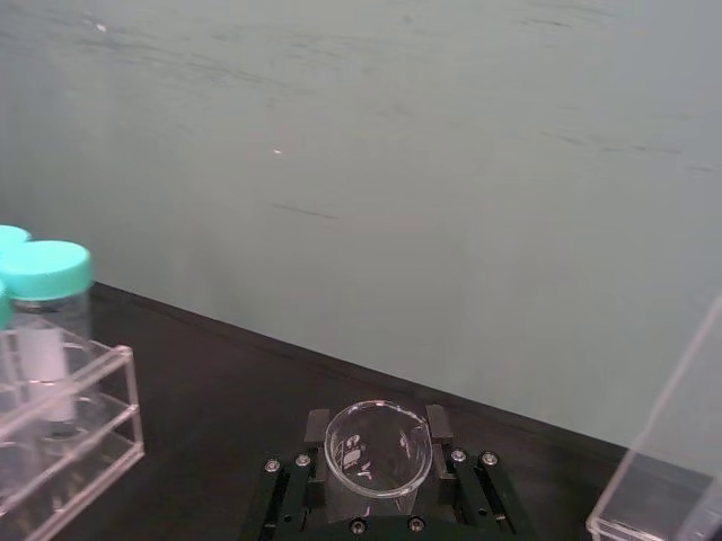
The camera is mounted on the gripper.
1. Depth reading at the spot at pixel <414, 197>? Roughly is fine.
66 centimetres
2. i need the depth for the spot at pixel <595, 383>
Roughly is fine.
70 centimetres
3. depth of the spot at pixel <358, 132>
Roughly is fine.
64 centimetres
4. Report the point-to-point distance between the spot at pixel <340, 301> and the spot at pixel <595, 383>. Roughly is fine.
44 centimetres
